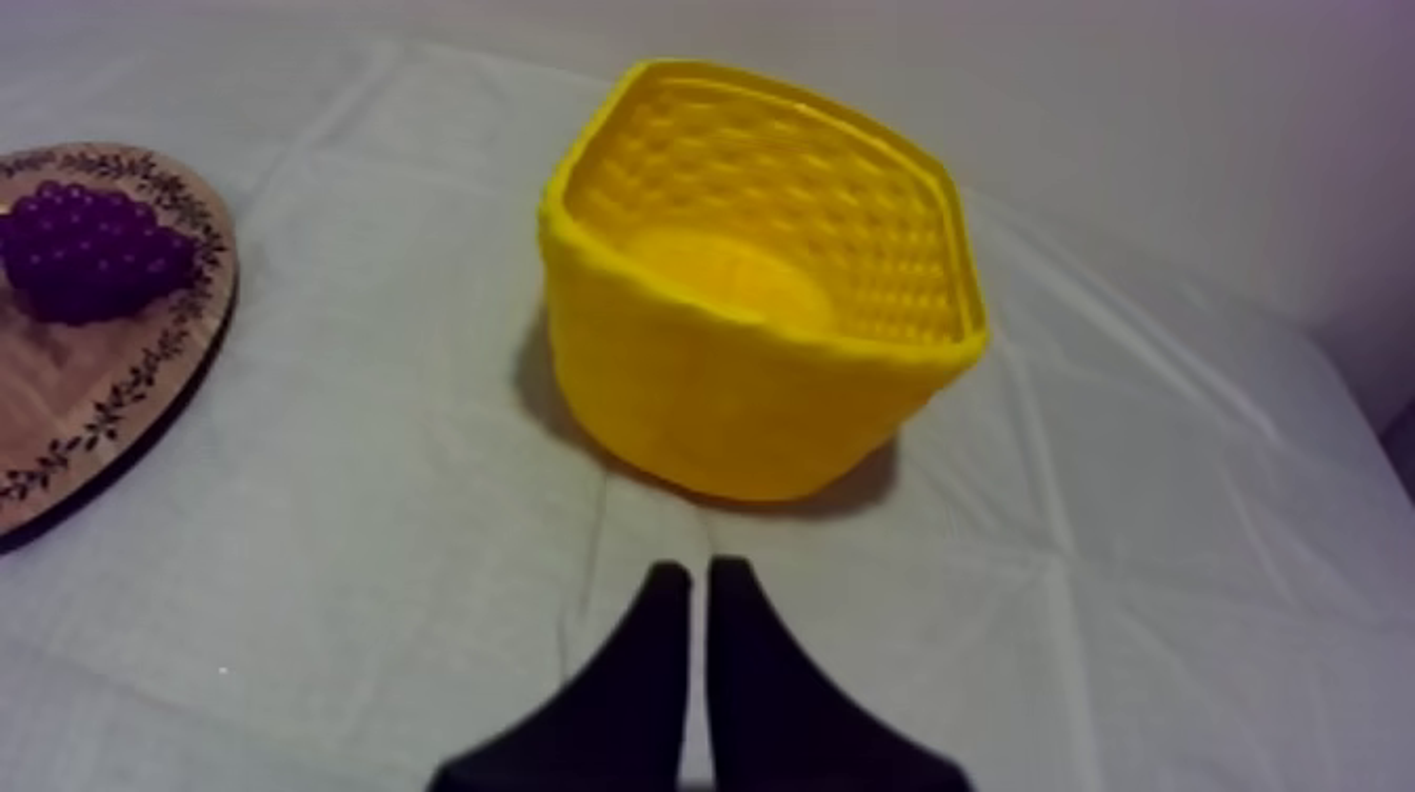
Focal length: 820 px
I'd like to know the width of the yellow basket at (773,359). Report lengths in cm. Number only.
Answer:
16.0
